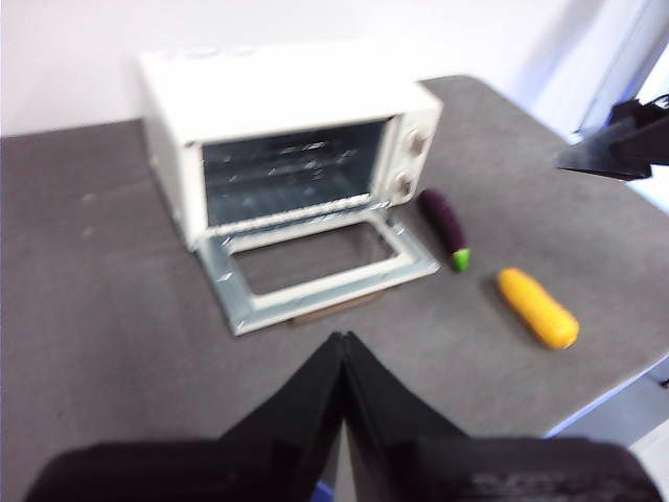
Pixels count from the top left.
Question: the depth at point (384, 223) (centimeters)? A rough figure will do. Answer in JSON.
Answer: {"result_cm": 71}

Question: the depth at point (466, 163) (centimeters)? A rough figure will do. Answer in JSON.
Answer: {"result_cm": 93}

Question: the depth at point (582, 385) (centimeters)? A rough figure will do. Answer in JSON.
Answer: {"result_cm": 61}

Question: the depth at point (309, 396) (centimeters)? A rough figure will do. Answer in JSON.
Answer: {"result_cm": 9}

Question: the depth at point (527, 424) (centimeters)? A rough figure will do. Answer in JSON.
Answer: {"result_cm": 56}

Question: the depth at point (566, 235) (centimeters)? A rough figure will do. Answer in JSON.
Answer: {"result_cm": 82}

